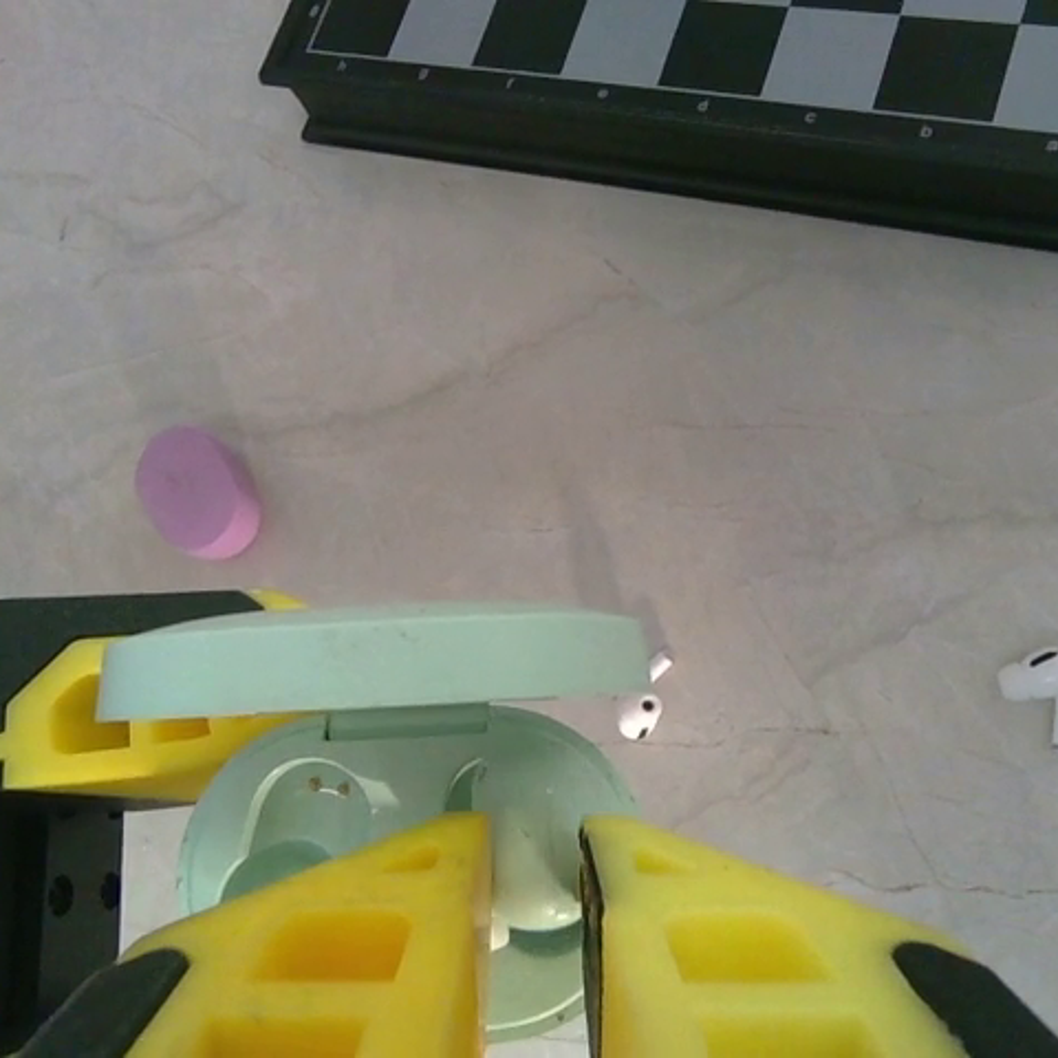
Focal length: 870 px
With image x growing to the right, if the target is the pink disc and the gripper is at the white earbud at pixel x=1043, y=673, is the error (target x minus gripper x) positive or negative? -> Negative
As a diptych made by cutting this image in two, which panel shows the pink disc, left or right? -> Left
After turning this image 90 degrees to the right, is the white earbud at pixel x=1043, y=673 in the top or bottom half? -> Bottom
